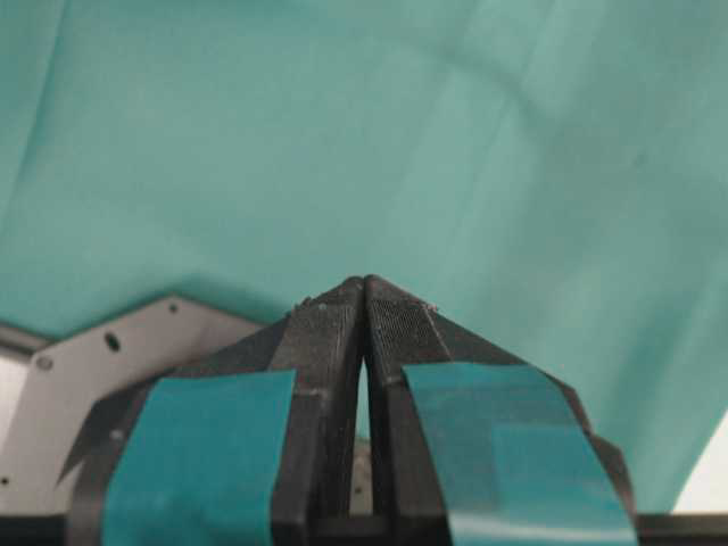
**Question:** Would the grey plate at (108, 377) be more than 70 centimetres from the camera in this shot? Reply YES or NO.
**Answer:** NO

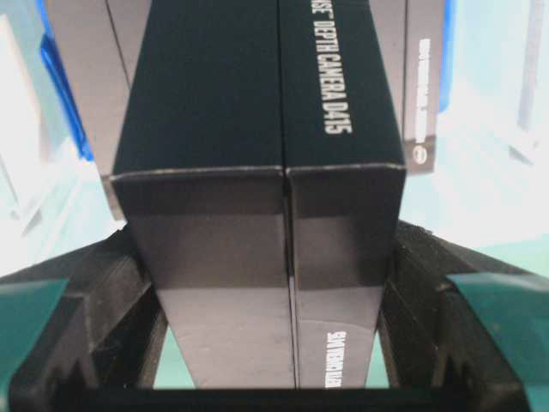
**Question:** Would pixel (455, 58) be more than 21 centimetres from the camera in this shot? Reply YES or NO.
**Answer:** YES

